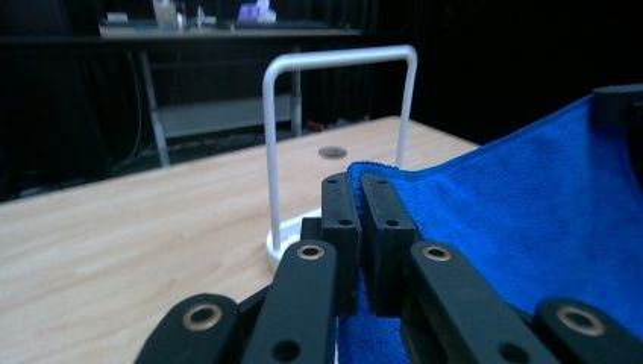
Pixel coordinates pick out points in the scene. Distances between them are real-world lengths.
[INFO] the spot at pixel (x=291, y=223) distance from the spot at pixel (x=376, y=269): 271 millimetres
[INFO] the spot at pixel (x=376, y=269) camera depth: 80 millimetres
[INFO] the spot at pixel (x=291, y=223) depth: 347 millimetres
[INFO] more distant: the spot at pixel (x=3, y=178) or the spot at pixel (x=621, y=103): the spot at pixel (x=3, y=178)
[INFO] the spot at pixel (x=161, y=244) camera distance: 345 millimetres
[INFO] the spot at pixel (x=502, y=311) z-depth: 55 millimetres
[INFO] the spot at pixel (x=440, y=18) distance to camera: 1404 millimetres
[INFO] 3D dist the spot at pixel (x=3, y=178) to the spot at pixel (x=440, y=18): 2063 millimetres
